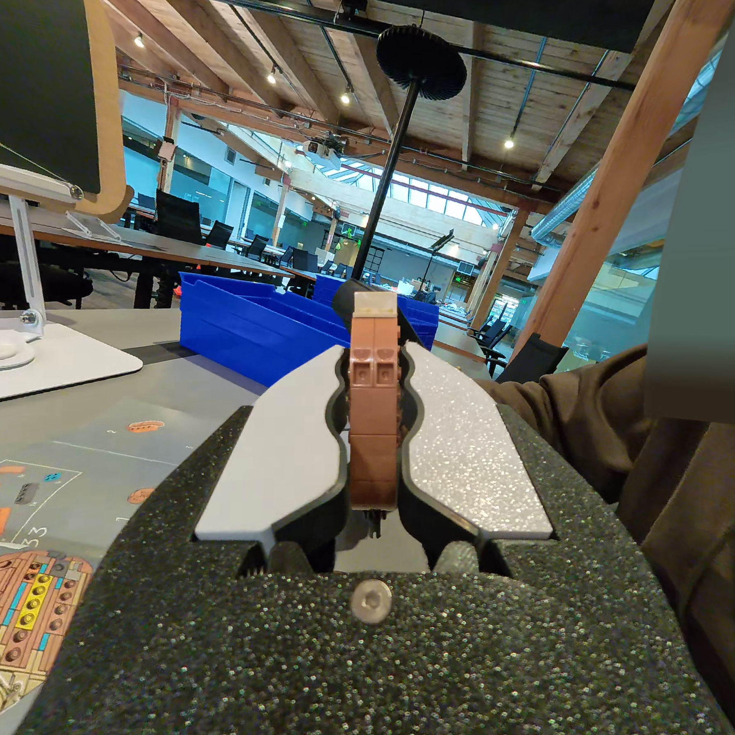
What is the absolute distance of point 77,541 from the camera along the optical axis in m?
0.17

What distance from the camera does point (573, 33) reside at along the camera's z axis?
164.7 centimetres

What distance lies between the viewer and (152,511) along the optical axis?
0.07 metres

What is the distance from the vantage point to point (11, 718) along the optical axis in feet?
0.34

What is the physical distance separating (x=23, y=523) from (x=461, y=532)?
8.49 inches

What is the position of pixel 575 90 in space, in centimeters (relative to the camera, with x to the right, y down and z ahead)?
(211.1, -277.6, 338.6)

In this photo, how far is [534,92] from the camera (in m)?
3.61

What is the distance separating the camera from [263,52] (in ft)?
15.16

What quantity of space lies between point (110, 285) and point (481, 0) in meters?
3.92

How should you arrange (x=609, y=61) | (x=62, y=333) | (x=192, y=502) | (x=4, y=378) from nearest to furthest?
(x=192, y=502) → (x=4, y=378) → (x=62, y=333) → (x=609, y=61)

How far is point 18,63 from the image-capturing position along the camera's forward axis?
1.046 ft

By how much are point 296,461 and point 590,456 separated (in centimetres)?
40.1

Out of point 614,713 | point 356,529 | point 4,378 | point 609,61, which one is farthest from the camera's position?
point 609,61

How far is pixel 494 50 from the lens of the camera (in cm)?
326.7

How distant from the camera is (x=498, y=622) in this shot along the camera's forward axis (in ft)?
0.15

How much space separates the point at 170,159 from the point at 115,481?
610.6 cm

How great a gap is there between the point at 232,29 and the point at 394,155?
482.9 cm

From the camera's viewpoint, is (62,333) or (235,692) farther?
(62,333)

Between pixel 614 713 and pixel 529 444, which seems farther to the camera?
pixel 529 444

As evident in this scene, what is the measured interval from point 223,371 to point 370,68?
4972mm

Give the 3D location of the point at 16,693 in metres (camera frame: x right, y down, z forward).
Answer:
(-0.110, 0.103, 0.106)

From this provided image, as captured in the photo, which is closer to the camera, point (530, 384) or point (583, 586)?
point (583, 586)

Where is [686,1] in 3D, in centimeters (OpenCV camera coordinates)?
(128.9, -146.6, 134.7)
